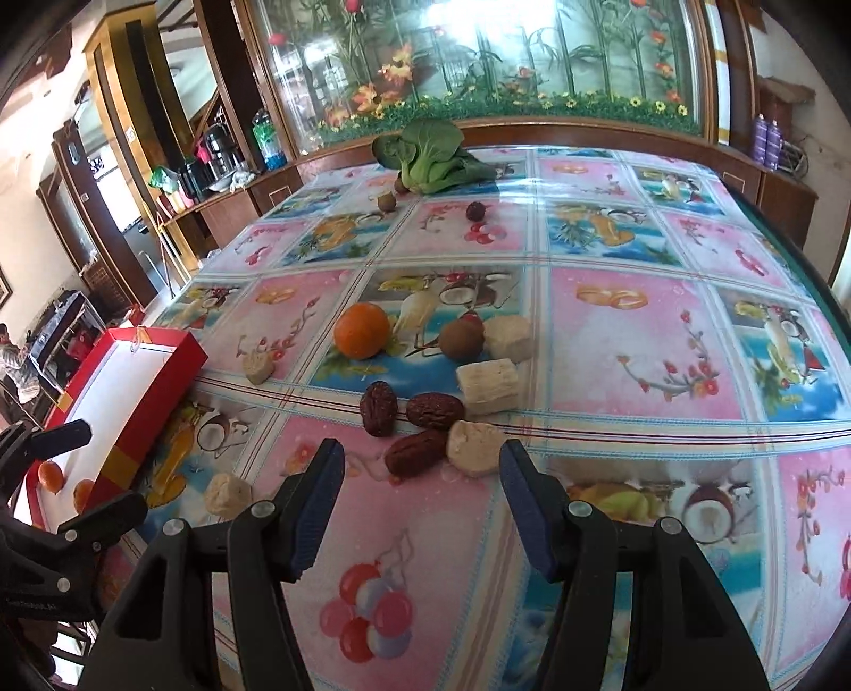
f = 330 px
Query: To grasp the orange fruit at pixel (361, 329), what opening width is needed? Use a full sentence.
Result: To grasp the orange fruit at pixel (361, 329), the gripper must open about 3.4cm.
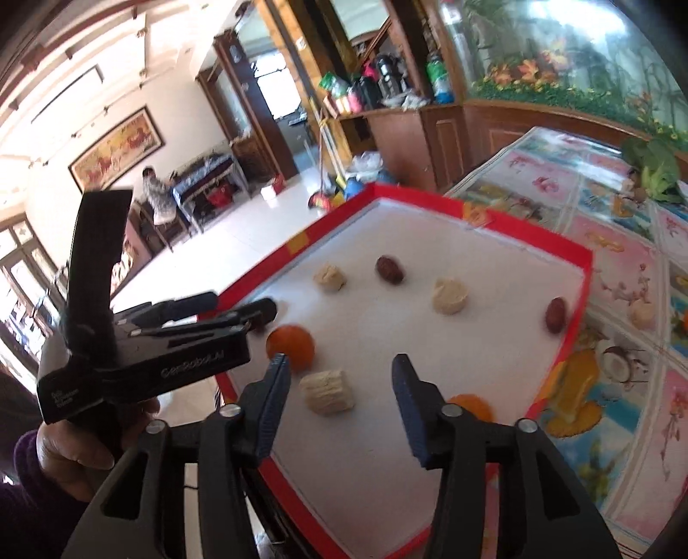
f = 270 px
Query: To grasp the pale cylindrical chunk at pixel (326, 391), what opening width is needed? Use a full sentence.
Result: To grasp the pale cylindrical chunk at pixel (326, 391), the gripper must open about 2.5cm.
